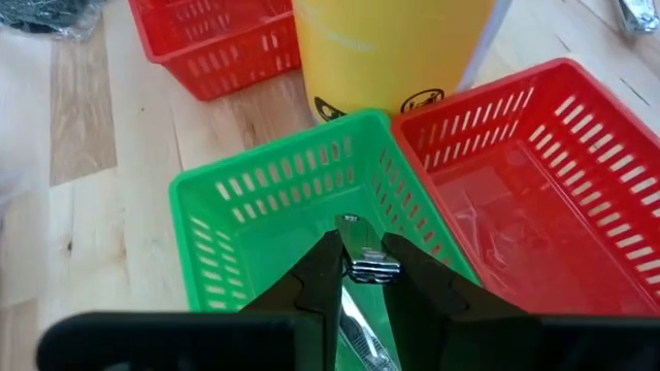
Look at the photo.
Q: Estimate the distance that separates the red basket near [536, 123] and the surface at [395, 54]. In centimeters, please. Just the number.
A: 12
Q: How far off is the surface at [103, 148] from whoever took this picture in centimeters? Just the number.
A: 24
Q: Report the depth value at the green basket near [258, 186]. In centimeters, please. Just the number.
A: 18
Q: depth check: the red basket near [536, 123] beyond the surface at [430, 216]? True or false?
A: true
